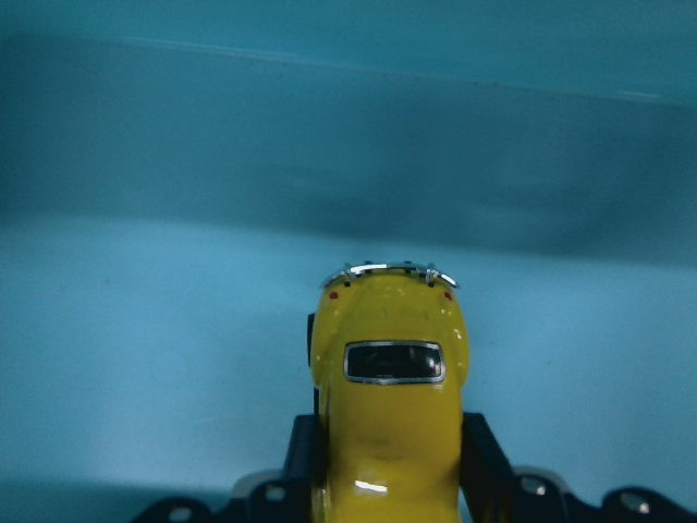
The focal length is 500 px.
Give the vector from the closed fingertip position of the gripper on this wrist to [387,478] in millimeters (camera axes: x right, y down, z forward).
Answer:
(-3, -4, -32)

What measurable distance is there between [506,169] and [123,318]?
15.4 centimetres

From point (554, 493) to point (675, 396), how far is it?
0.122 metres

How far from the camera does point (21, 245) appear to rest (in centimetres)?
18.3

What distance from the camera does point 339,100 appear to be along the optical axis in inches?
7.28

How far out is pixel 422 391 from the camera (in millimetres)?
131

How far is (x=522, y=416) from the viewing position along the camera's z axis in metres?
0.198

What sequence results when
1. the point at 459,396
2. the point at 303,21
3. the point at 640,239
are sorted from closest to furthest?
the point at 459,396 → the point at 303,21 → the point at 640,239

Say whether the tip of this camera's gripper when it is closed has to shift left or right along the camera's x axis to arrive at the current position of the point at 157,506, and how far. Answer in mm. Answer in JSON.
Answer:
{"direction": "left", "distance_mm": 52}

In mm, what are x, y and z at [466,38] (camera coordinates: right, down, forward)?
(39, -77, 175)

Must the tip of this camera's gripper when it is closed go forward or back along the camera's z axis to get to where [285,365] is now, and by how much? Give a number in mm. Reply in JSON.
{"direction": "forward", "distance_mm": 33}

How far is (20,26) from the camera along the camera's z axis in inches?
6.93

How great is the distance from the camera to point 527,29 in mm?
173

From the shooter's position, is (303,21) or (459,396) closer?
(459,396)

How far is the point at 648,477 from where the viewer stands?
0.201 meters

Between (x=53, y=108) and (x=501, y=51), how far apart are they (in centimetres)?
16.2

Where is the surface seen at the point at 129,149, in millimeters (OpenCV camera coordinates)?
(-82, -39, 183)

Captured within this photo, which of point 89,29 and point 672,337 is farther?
point 672,337

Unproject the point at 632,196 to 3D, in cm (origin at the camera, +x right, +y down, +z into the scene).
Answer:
(10.6, -2.3, 19.2)

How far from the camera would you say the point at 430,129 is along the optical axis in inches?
7.35

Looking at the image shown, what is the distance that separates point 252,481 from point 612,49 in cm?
18.1

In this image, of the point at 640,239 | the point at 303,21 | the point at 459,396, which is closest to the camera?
the point at 459,396

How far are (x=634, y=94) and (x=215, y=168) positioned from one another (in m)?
0.159

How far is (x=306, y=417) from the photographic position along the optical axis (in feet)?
0.496

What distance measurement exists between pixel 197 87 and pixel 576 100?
0.141 m

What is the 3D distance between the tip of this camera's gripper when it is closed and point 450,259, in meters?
0.072
